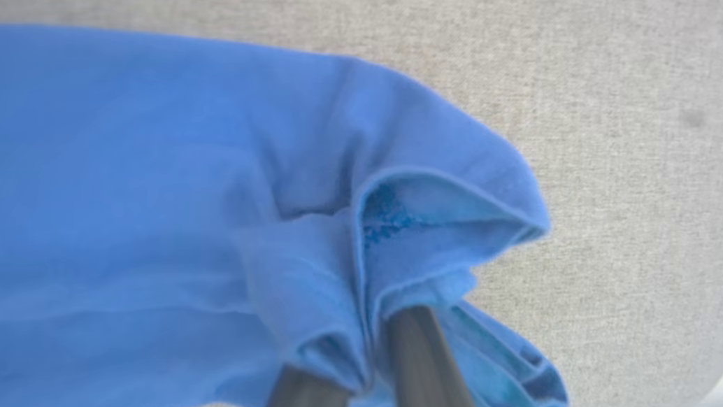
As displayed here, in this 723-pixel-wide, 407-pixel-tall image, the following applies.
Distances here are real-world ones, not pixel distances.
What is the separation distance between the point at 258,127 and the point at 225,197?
0.025m

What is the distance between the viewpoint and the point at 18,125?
3.96 inches

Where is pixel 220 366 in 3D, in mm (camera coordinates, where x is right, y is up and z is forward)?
(-49, -57, 119)

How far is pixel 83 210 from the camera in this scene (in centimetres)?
10.6

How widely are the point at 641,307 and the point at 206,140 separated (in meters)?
0.198

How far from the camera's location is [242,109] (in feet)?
0.355

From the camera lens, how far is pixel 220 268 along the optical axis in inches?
4.47

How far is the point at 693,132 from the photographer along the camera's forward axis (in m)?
0.147

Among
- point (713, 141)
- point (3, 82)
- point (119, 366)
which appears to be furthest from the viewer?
point (713, 141)

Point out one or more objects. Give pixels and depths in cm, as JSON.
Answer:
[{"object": "garment", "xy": [120, 200], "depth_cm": 10.7}]

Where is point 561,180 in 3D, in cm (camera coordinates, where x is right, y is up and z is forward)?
(8.1, 0.9, 13.9)

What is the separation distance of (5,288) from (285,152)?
0.330 feet

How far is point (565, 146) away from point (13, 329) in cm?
21.2

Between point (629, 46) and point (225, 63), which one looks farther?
point (629, 46)

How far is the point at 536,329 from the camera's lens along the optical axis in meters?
0.151

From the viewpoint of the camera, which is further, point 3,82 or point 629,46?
point 629,46

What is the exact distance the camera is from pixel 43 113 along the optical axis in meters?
0.101

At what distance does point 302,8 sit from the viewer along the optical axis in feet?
0.377
